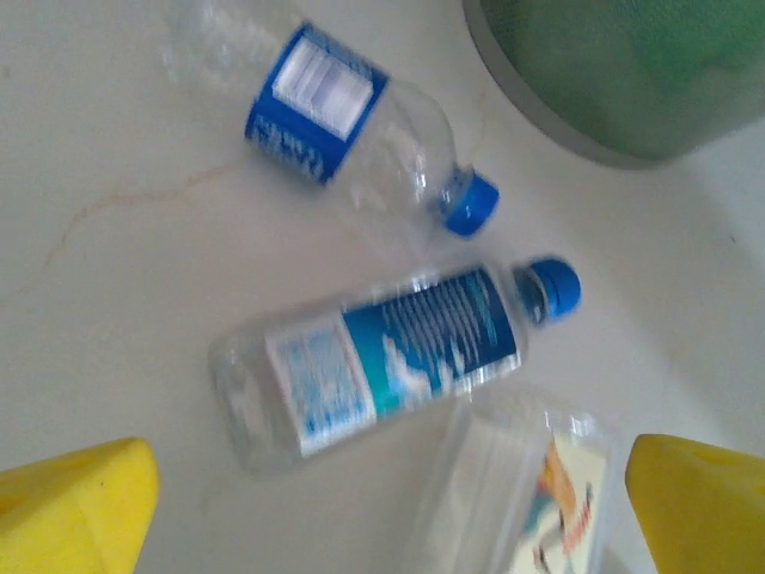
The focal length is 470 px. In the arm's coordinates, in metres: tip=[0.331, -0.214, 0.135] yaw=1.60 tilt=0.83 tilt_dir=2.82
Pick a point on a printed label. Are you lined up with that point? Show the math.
Printed label: at (323, 90)
Going straight down, the gripper lands at: (317, 452)
Offset right in the image ≈ -0.006 m
Offset up in the image ≈ 0.134 m
Image right, in the arm's axes = (cos(yaw), sin(yaw)) = (cos(1.60), sin(1.60)) = (-0.029, 1.000)
Image up, in the arm's axes = (-sin(yaw), cos(yaw)) = (-1.000, -0.029)
Move = offset right × image right + offset up × image up = -0.006 × (-0.029, 1.000) + 0.134 × (-1.000, -0.029) = (-0.134, -0.010) m
New position = tip + move = (0.331, -0.214) + (-0.134, -0.010) = (0.197, -0.224) m
Distance to move = √((-0.134)² + (-0.010)²) = 0.134 m
Lined up (within 0.02 m)? 0.134 ≥ 0.02, so no
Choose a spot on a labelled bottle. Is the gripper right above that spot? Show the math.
Labelled bottle: at (308, 376)
Going straight down, the gripper lands at: (317, 452)
Offset right in the image ≈ -0.005 m
Offset up in the image ≈ 0.025 m
Image right, in the arm's axes = (cos(yaw), sin(yaw)) = (cos(1.60), sin(1.60)) = (-0.029, 1.000)
Image up, in the arm's axes = (-sin(yaw), cos(yaw)) = (-1.000, -0.029)
Move = offset right × image right + offset up × image up = -0.005 × (-0.029, 1.000) + 0.025 × (-1.000, -0.029) = (-0.025, -0.006) m
New position = tip + move = (0.331, -0.214) + (-0.025, -0.006) = (0.306, -0.220) m
Distance to move = √((-0.025)² + (-0.006)²) = 0.026 m
Lined up (within 0.02 m)? 0.026 ≥ 0.02, so no
